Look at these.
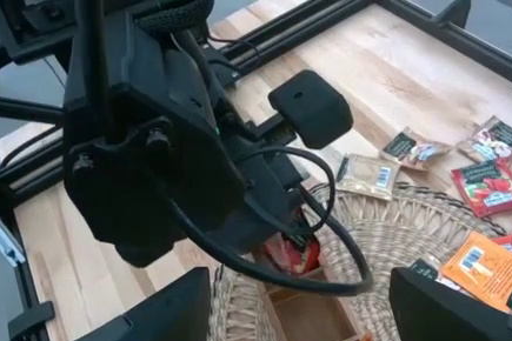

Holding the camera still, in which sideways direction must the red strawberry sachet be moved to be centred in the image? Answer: left
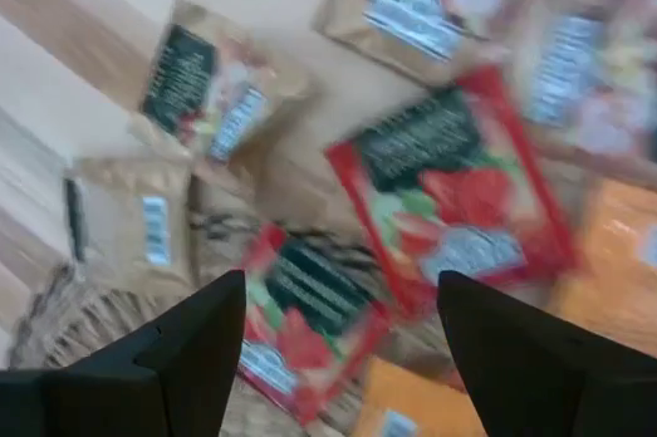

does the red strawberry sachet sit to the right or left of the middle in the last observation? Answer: right
